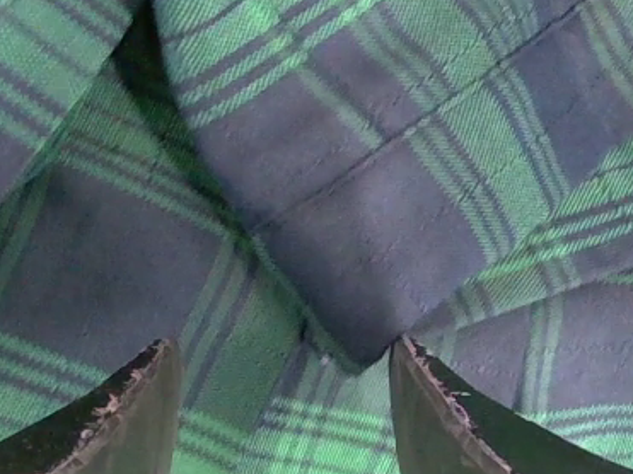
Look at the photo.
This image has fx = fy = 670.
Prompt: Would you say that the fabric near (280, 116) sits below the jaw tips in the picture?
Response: no

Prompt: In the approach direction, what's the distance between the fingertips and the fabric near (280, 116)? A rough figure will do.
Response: 35 millimeters

